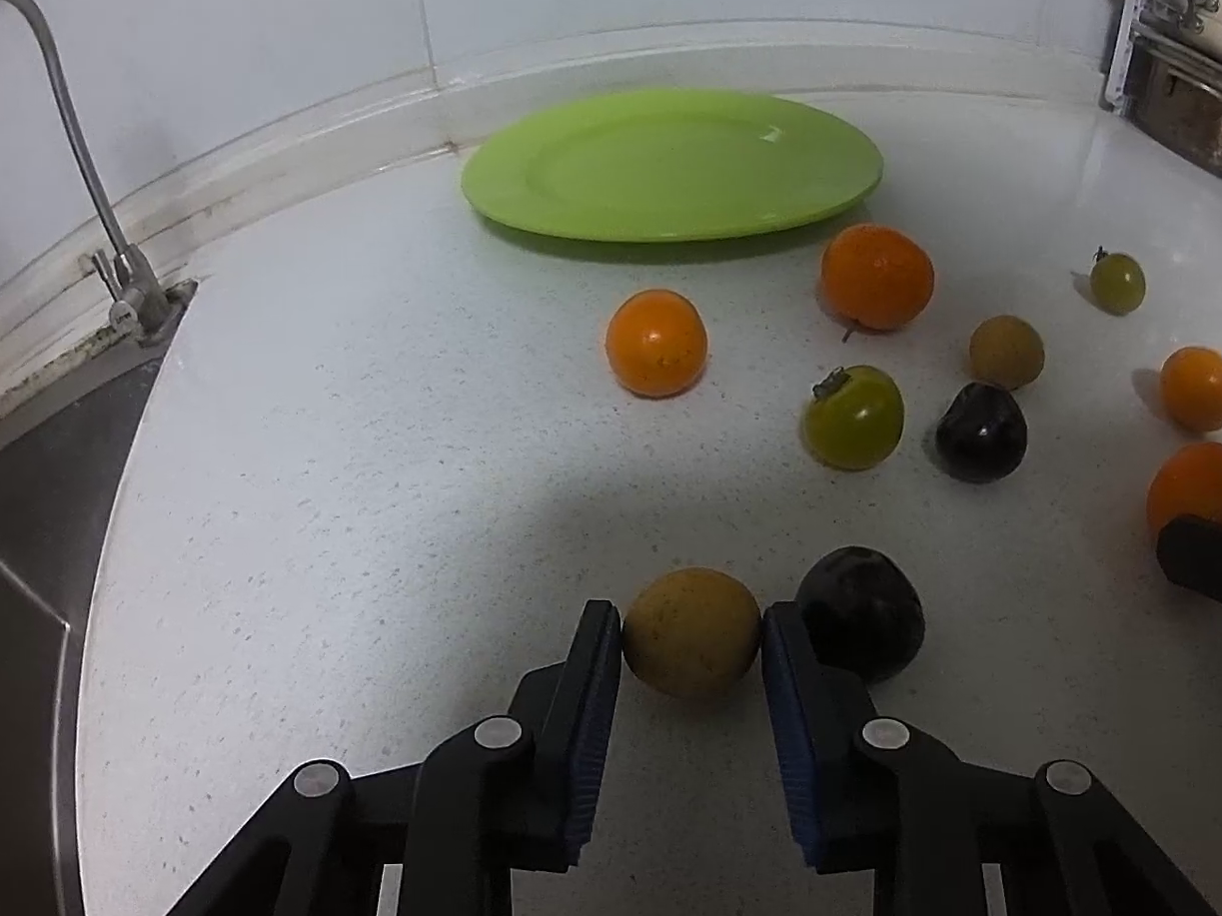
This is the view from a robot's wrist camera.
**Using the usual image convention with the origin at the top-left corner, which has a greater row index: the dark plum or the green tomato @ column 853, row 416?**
The dark plum.

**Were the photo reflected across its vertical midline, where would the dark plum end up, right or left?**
Left.

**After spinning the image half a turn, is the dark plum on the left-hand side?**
Yes.

